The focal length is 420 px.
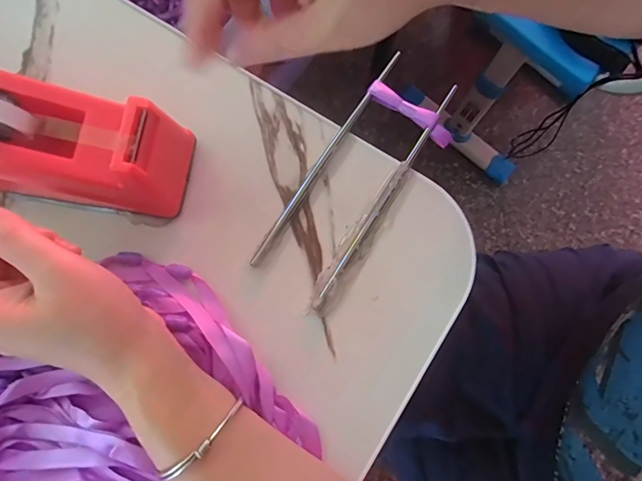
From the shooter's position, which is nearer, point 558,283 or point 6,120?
point 6,120

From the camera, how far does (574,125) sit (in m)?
1.075

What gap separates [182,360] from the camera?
0.749 feet

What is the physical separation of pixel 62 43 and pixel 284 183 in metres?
0.199

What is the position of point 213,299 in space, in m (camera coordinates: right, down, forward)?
(-0.069, 0.038, 0.273)

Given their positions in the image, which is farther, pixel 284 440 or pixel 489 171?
pixel 489 171

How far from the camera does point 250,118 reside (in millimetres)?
304

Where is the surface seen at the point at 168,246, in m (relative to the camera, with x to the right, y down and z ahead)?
(-0.101, 0.004, 0.283)

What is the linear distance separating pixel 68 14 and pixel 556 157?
3.506 feet

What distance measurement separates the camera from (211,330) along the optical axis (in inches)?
10.17

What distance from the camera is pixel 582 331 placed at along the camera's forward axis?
388mm

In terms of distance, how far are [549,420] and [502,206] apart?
73.2cm

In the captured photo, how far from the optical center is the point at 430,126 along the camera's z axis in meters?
0.297

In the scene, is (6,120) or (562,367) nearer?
(6,120)

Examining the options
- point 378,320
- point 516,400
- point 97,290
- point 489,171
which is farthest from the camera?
point 489,171

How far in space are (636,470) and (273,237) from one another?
0.234 m

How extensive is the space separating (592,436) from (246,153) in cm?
27.1

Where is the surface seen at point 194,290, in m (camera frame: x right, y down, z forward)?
(-0.081, 0.032, 0.273)

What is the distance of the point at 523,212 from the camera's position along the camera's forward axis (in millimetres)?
1019

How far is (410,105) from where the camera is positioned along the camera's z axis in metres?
0.297

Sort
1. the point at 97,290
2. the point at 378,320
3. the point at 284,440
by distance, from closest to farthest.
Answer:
the point at 97,290, the point at 284,440, the point at 378,320

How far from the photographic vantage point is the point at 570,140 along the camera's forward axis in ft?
3.493

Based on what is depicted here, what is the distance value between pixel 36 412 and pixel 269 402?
13.9cm
